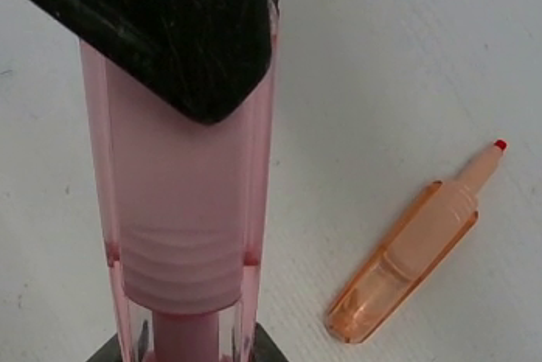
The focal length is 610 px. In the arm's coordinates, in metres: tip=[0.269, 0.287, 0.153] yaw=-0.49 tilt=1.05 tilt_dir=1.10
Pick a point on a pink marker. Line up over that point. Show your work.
Pink marker: at (180, 182)
Spot straight below the gripper: (195, 333)
Offset right in the picture ≈ 0.003 m
Offset up in the picture ≈ 0.018 m
Picture right, in the arm's axes = (cos(yaw), sin(yaw)) = (cos(-0.49), sin(-0.49)) = (0.882, -0.471)
Picture up, in the arm's axes = (-sin(yaw), cos(yaw)) = (0.471, 0.882)
Move = offset right · picture right + offset up · picture up = 0.003 · (0.882, -0.471) + 0.018 · (0.471, 0.882) = (0.011, 0.014) m
New position = tip + move = (0.269, 0.287) + (0.011, 0.014) = (0.280, 0.301) m
Length of the move = √(0.011² + 0.014²) = 0.018 m
Lined up before moving (within 0.02 m)? 0.018 < 0.02, so yes
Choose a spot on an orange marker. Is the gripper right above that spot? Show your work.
Orange marker: at (443, 213)
Spot straight below the gripper: (195, 333)
Offset right in the picture ≈ 0.102 m
Offset up in the picture ≈ 0.060 m
Picture right, in the arm's axes = (cos(yaw), sin(yaw)) = (cos(-0.49), sin(-0.49)) = (0.882, -0.471)
Picture up, in the arm's axes = (-sin(yaw), cos(yaw)) = (0.471, 0.882)
Move = offset right · picture right + offset up · picture up = 0.102 · (0.882, -0.471) + 0.060 · (0.471, 0.882) = (0.118, 0.005) m
New position = tip + move = (0.269, 0.287) + (0.118, 0.005) = (0.387, 0.292) m
Length of the move = √(0.118² + 0.005²) = 0.118 m
Lined up (within 0.02 m)? 0.118 ≥ 0.02, so no
